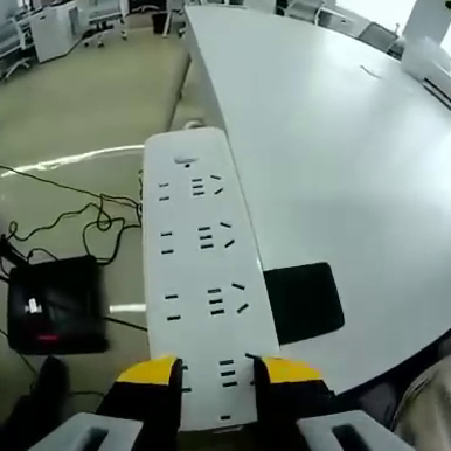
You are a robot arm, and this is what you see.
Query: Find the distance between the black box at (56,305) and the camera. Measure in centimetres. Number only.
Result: 77.2
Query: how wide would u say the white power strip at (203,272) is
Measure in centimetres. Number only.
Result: 7.2
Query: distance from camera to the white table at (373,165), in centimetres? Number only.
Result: 23.3
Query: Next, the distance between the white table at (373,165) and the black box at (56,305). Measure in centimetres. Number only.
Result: 100.3
